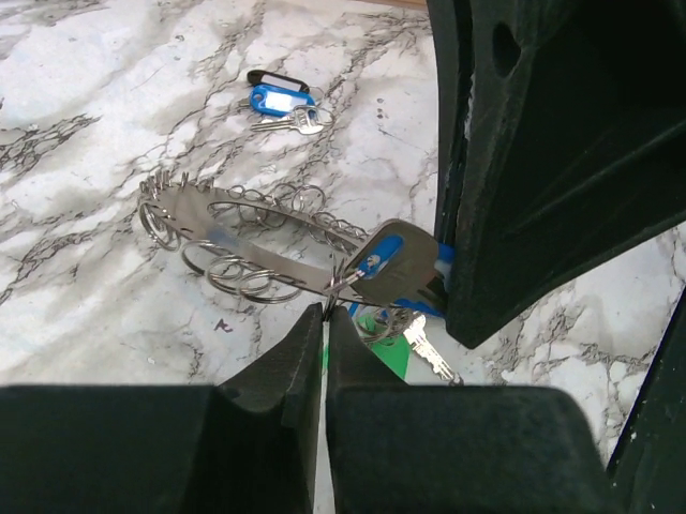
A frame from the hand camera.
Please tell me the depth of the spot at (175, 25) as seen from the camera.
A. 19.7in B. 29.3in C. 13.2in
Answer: C
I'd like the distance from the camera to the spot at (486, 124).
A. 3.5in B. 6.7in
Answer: A
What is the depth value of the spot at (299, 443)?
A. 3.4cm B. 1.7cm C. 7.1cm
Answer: C
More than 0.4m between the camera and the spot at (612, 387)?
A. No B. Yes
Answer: A
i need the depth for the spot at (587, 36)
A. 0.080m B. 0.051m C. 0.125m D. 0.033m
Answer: A
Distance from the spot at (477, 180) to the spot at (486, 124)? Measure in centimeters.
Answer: 1.3cm
